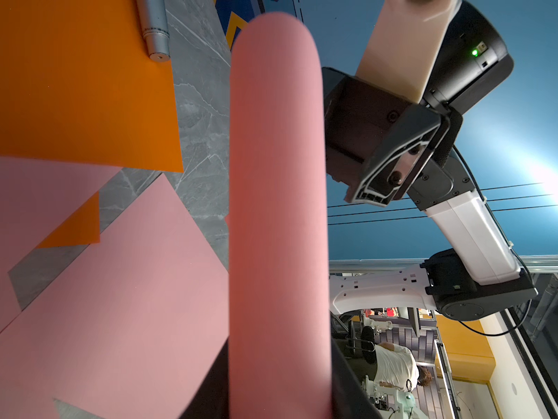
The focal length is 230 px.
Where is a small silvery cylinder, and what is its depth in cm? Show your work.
Location: (152, 15)
Opposite edges: (142, 32), (167, 27)
Span in pixels = √((167 - 142)² + (32 - 27)²) = 25 px
Physical span ≈ 3.0 cm
Distance = focal length · physical span / span in pixels = 230 · 3.0 / 25 = 27.6 cm
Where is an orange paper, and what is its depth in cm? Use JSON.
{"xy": [77, 232], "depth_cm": 21.2}
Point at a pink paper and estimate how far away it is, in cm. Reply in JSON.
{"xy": [117, 339], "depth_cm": 23.5}
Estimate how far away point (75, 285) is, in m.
0.206
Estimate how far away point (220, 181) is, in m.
0.420
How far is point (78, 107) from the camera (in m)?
0.222
